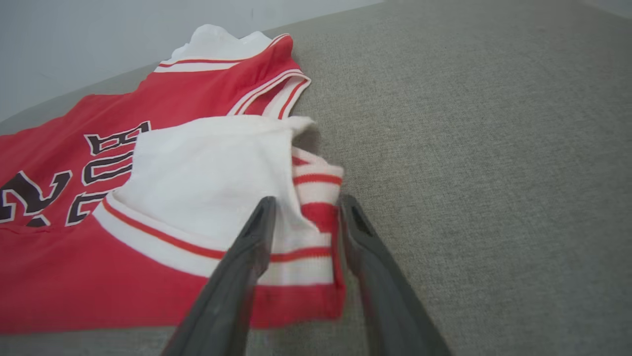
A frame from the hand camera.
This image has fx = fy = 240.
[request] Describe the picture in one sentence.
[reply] Two dark gripper fingers are at the edge of a partly folded red and white jersey with lettering, lying on a grey surface.
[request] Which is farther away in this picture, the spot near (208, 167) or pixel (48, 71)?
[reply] In this photo, of the spot near (208, 167) and pixel (48, 71), the more distant one is pixel (48, 71).
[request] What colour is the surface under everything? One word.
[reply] Grey
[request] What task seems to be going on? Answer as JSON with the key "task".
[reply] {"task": "folding or handling a jersey"}
